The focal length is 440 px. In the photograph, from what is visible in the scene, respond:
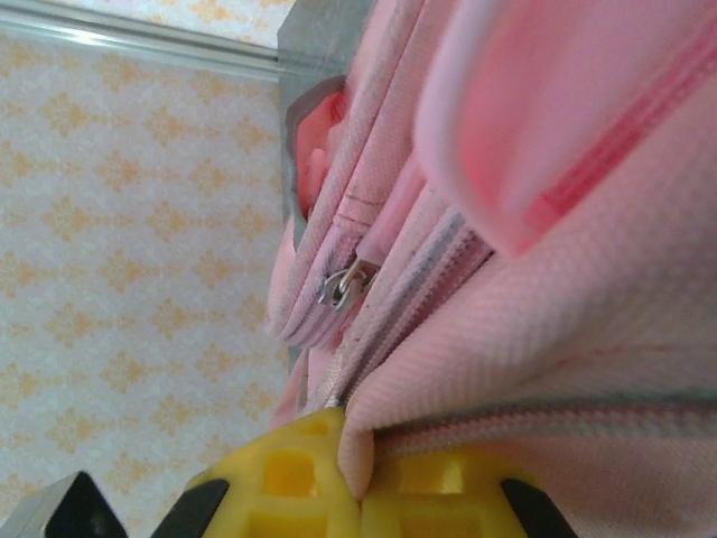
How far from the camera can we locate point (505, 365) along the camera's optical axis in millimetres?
65

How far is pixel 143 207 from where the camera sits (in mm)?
630

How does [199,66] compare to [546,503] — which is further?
[199,66]

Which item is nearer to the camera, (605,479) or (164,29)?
(605,479)

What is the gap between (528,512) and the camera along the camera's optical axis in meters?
0.062

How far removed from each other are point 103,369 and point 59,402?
0.064 m

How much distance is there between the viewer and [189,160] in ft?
2.165

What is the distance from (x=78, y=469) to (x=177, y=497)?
13.8 cm

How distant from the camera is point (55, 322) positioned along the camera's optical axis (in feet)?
1.897

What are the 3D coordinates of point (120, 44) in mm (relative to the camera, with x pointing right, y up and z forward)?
(-342, 311, 610)

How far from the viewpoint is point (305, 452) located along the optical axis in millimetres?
73

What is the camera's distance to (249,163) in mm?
699

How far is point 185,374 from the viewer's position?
0.649 metres

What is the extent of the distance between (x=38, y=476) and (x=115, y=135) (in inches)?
18.45

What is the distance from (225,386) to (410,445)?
0.656 metres

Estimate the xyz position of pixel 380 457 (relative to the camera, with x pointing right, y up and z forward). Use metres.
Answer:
(0.003, -0.033, 0.075)

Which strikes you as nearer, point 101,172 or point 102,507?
point 102,507

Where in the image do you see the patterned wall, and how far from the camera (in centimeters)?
(134, 224), 62.4 centimeters
